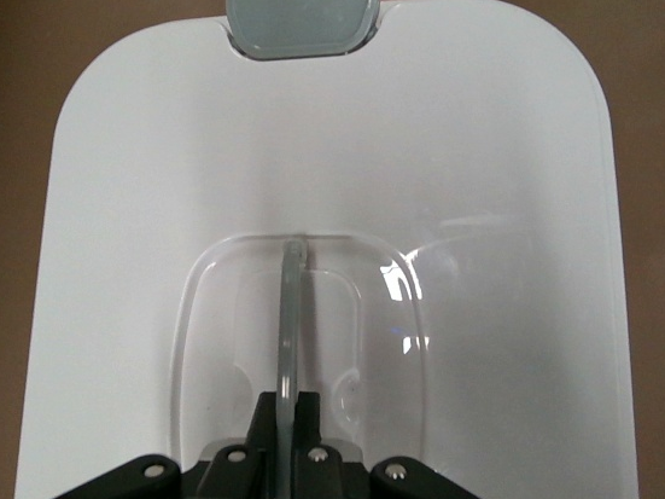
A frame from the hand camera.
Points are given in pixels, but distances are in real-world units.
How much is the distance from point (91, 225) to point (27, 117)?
0.362 metres
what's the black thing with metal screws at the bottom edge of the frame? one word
Gripper
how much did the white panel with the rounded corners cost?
I can't tell its price from a photo.
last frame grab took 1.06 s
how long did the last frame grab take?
The last frame grab took 1.06 s.
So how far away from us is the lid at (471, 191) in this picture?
0.188 metres
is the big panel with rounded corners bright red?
No, it's white.
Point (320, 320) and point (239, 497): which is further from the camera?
Point (320, 320)
